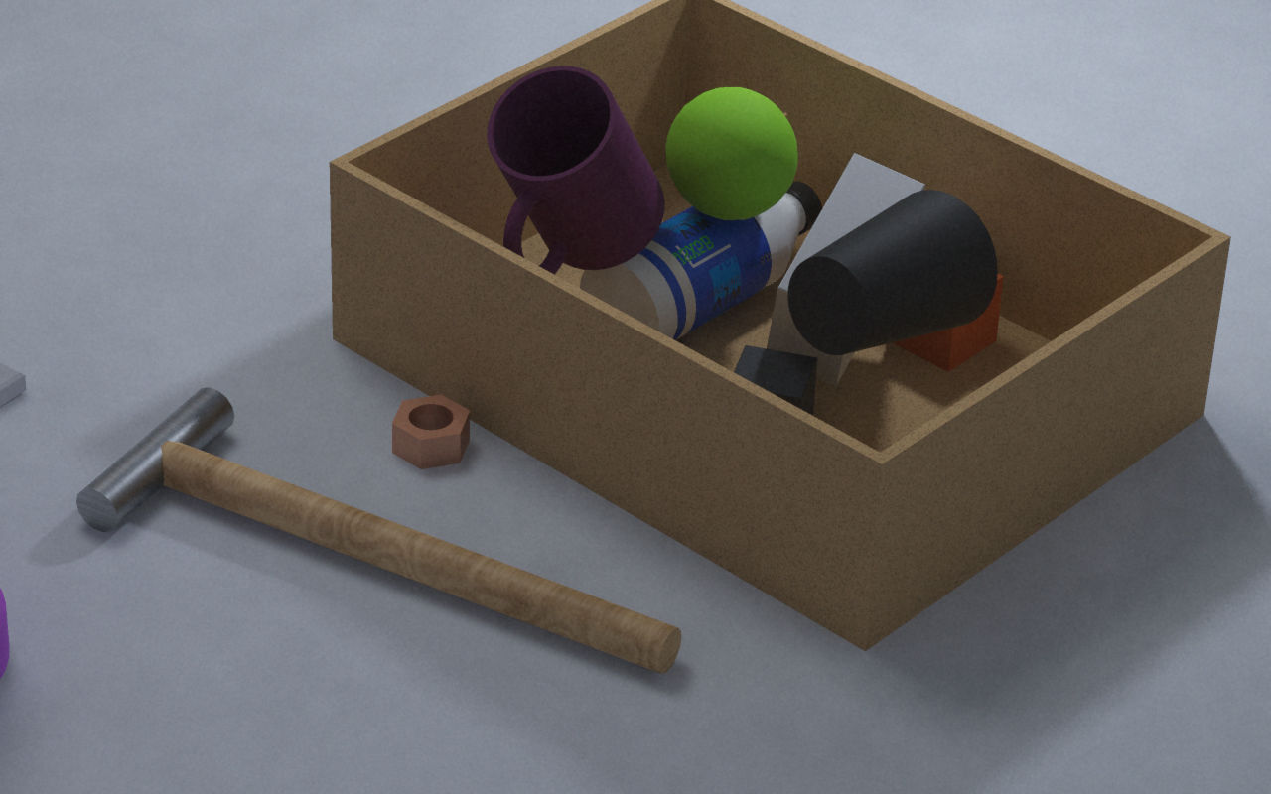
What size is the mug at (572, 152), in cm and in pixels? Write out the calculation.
True size ≈ 11.9 cm
Edges: (559, 65), (591, 269)
Size in pixels = sqrt((591 - 559)^2 + (269 - 65)^2) = 206 px
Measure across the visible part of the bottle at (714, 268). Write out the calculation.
True size ≈ 6.1 cm
Edges: (681, 212), (735, 304)
Size in pixels = sqrt((735 - 681)^2 + (304 - 212)^2) = 107 px
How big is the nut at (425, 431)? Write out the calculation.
True size ≈ 4.2 cm
Edges: (392, 431), (469, 431)
Size in pixels = 469 - 392 = 77 px
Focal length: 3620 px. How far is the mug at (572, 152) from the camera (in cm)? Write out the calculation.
Distance from the camera = focal length * true size / size in pixels = 3620 * 11.9 / 206 = 209.1 cm
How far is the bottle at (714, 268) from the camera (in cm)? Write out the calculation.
Distance from the camera = focal length * true size / size in pixels = 3620 * 6.1 / 107 = 206.4 cm
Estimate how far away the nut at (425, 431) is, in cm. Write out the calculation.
Distance from the camera = focal length * true size / size in pixels = 3620 * 4.2 / 77 = 197.5 cm
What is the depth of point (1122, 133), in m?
2.306
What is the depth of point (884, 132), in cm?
212.9
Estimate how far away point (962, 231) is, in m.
1.931
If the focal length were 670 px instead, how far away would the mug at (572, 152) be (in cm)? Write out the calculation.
Distance from the camera = focal length * true size / size in pixels = 670 * 11.9 / 206 = 38.7 cm
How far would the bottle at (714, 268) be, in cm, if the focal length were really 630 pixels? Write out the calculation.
Distance from the camera = focal length * true size / size in pixels = 630 * 6.1 / 107 = 35.9 cm
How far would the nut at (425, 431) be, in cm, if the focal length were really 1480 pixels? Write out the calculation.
Distance from the camera = focal length * true size / size in pixels = 1480 * 4.2 / 77 = 80.7 cm
